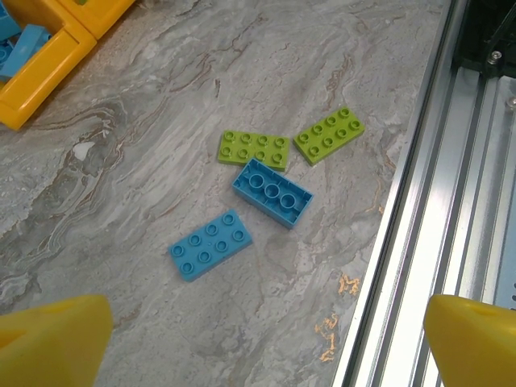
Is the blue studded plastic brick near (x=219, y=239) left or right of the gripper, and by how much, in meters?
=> Approximately 0.037 meters to the left.
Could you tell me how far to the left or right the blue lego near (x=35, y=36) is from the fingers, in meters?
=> Roughly 0.232 meters to the left.
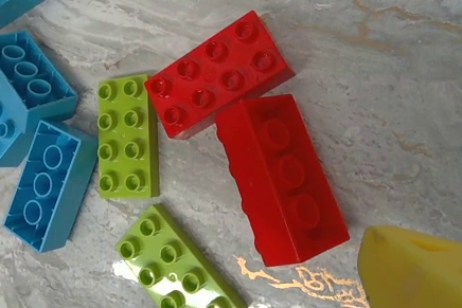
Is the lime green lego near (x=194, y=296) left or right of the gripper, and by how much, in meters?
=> Approximately 0.010 meters to the right.
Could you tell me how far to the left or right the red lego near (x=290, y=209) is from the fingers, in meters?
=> Roughly 0.044 meters to the right.
